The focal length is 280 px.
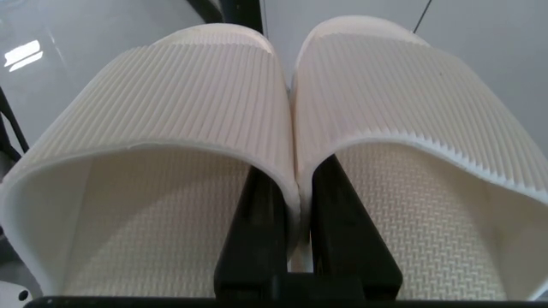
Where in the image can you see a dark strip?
(235, 10)

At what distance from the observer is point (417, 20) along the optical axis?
0.369 metres
